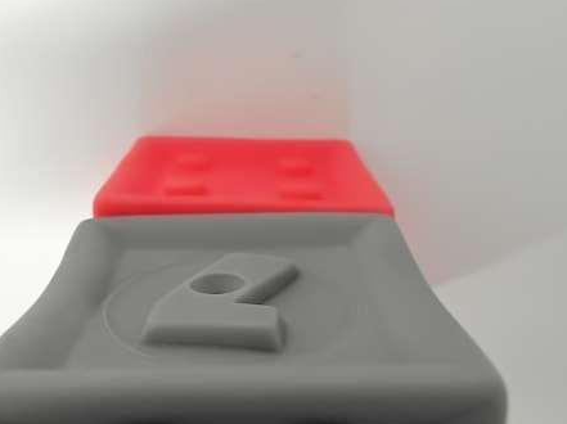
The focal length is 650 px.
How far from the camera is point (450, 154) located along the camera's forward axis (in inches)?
6.64

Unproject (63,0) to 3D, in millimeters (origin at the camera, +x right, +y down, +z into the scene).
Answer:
(-52, -50, 152)

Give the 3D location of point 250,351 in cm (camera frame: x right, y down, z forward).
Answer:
(-0.4, 1.7, 7.7)

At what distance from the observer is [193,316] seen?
0.261 feet

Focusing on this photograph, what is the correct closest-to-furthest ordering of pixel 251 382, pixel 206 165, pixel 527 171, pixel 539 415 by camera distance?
pixel 251 382, pixel 206 165, pixel 527 171, pixel 539 415

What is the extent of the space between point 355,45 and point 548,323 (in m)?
0.093

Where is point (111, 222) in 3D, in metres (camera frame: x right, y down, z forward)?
(-0.028, 0.002, 0.104)

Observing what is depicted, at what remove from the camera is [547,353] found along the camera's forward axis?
18.7 centimetres

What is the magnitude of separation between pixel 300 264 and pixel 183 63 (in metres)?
0.079

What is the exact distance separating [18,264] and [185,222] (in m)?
0.088

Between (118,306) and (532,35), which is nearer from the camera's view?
(118,306)

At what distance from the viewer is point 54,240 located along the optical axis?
6.71 inches

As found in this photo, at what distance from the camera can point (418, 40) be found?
0.523ft

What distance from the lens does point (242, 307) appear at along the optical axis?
0.082 metres

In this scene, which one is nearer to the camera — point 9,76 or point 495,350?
point 9,76

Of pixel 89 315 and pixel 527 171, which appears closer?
pixel 89 315

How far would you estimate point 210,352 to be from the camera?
7.6 centimetres

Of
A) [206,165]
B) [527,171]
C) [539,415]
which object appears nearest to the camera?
[206,165]

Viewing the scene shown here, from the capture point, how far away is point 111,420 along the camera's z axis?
0.067 m

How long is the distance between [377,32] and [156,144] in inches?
2.36

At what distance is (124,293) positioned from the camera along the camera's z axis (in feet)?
0.291

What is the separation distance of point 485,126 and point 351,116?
0.034 m

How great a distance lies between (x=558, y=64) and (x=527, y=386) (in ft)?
0.292
